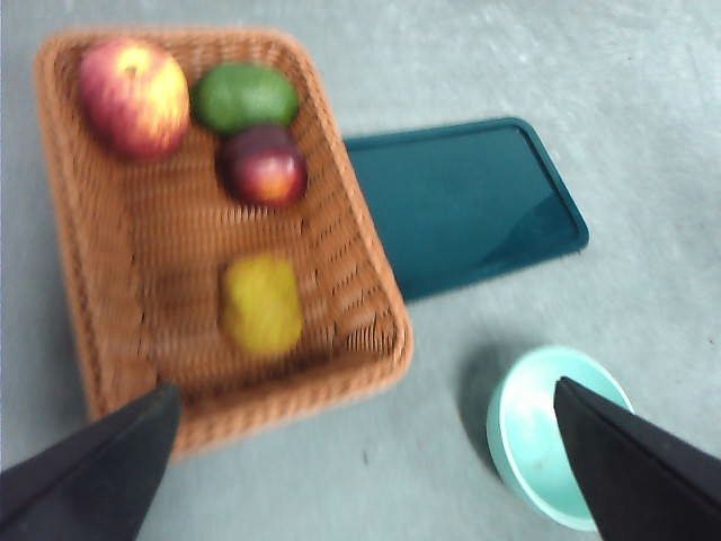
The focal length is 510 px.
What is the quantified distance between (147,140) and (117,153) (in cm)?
3.0

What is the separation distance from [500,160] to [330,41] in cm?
21.3

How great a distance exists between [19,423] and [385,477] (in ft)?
0.781

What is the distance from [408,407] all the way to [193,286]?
0.606ft

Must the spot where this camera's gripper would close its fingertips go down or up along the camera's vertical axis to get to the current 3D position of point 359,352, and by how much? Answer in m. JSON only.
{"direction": "down", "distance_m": 0.028}

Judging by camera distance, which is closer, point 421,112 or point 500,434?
point 500,434

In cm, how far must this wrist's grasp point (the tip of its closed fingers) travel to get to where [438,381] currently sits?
30.0

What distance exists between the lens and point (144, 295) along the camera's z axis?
354 millimetres

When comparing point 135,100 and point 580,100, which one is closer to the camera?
point 135,100

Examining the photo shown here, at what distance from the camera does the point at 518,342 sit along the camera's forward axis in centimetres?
45.3

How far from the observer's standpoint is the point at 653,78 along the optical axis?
693mm

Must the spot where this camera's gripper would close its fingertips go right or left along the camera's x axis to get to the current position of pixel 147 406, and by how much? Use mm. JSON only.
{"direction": "left", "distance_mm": 48}

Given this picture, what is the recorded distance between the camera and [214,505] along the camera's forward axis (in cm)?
32.8

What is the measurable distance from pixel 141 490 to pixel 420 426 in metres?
0.308

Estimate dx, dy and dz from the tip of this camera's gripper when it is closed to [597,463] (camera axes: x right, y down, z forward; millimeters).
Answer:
(44, 8, -21)

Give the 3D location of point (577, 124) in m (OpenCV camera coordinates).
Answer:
(0.244, -0.172, 0.601)

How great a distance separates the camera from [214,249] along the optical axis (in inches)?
15.13

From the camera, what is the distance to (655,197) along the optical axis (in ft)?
1.940

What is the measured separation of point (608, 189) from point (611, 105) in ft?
0.445

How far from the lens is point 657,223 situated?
1.886ft

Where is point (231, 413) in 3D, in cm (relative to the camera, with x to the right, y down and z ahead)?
(-7.9, 8.2, 29.6)

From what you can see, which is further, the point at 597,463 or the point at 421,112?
the point at 421,112

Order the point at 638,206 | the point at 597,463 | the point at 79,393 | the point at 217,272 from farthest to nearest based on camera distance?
the point at 638,206
the point at 217,272
the point at 79,393
the point at 597,463

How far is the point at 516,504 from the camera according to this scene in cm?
39.3

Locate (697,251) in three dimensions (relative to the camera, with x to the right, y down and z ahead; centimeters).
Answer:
(36.9, -2.2, 57.7)

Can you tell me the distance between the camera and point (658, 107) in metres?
0.668

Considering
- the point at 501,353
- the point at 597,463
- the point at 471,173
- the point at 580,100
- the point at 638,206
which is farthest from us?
the point at 580,100
